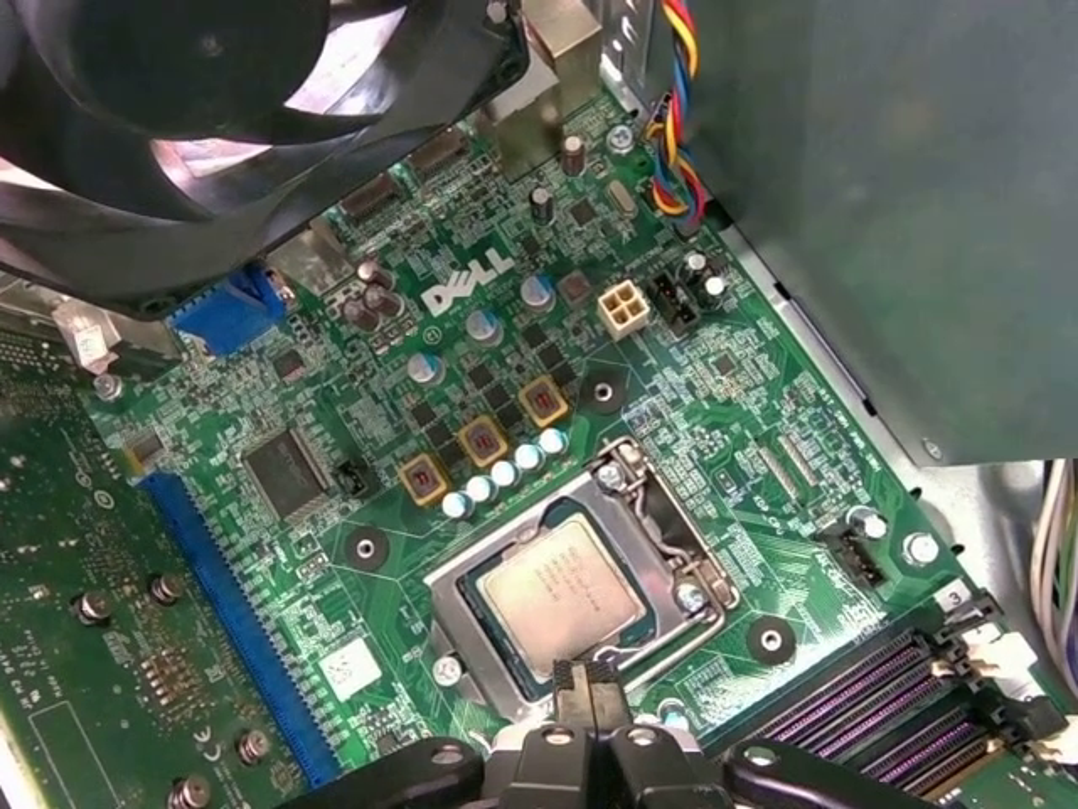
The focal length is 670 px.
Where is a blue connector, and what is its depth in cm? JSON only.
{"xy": [228, 310], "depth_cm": 17.0}
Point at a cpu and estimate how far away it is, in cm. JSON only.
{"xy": [555, 590], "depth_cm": 16.8}
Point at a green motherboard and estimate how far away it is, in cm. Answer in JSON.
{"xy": [709, 405], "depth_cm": 17.6}
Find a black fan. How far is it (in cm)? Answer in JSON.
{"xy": [253, 120], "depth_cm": 10.4}
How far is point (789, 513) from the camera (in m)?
0.171
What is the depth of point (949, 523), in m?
0.176
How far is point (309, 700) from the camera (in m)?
0.174
